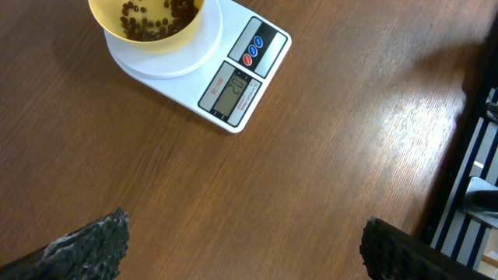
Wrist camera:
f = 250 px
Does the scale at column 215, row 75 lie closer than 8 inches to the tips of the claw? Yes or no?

no

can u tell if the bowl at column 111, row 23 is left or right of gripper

left

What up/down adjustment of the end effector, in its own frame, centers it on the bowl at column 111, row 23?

6.7 centimetres up

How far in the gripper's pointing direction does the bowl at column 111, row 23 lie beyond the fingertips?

about 22.9 centimetres

